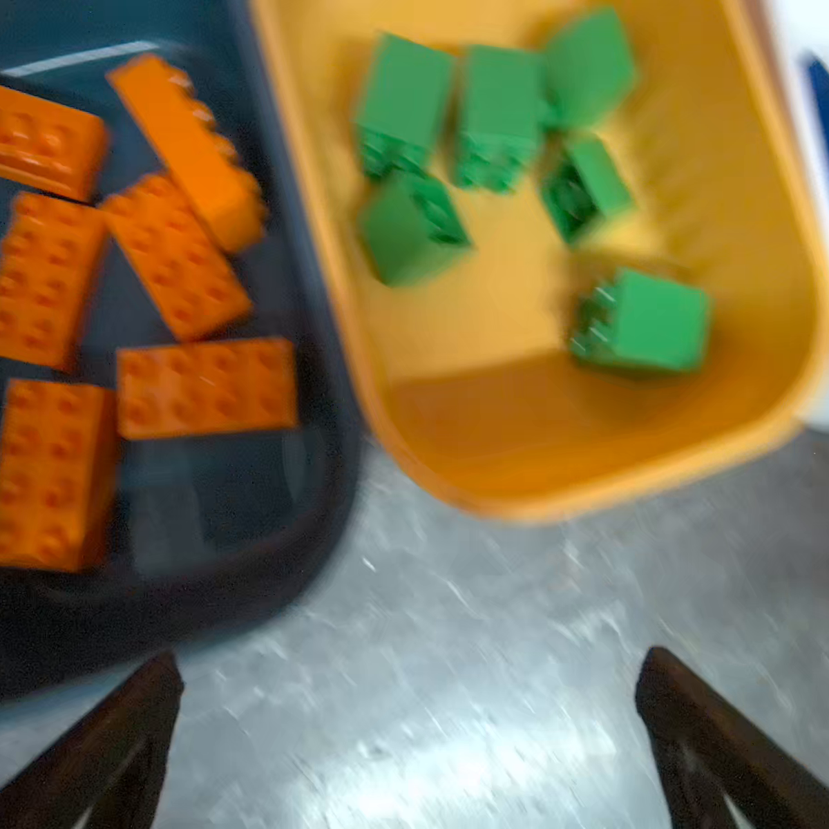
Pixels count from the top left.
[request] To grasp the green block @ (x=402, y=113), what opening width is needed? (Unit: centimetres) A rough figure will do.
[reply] 3
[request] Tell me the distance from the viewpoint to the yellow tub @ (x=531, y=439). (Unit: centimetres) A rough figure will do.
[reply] 21
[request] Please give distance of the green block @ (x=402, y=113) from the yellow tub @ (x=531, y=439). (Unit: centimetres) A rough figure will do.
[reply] 14
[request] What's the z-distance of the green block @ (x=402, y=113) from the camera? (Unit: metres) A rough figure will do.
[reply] 0.18
